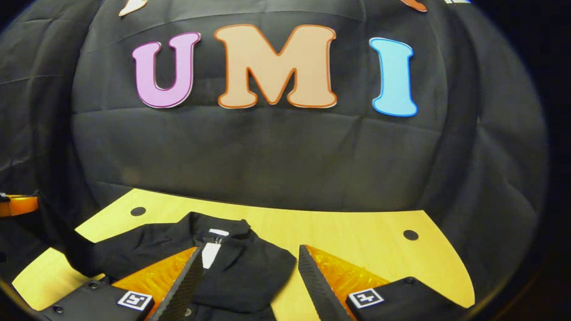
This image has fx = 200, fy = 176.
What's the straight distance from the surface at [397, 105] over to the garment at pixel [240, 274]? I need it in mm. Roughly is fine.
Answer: around 691mm
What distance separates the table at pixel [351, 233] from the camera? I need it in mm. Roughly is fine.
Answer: around 526mm
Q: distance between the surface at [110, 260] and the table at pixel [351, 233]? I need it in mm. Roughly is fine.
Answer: around 626mm
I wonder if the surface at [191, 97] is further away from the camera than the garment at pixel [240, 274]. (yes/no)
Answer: yes
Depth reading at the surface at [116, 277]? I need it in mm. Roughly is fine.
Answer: around 235mm
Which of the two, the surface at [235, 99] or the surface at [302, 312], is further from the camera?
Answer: the surface at [235, 99]
